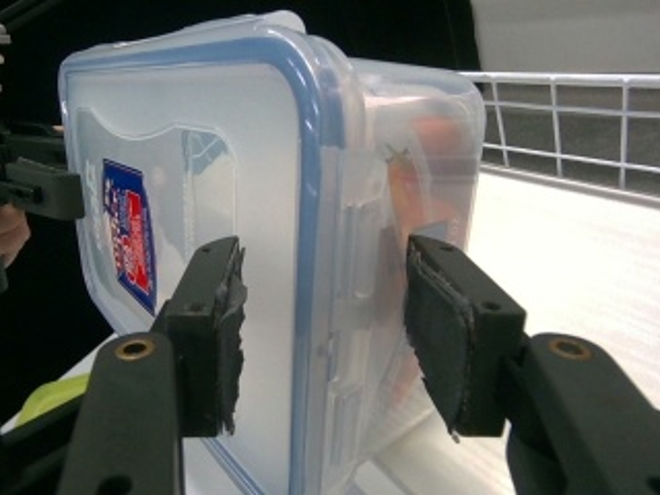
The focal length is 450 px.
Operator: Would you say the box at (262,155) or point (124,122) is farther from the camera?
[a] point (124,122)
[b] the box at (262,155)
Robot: [a] point (124,122)
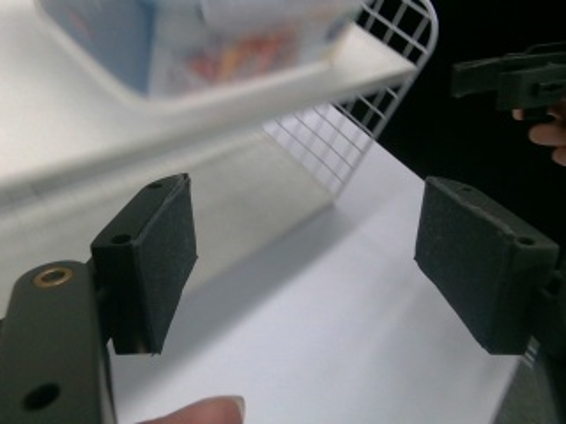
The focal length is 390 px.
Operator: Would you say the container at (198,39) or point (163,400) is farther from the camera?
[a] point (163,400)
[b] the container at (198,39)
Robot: [a] point (163,400)
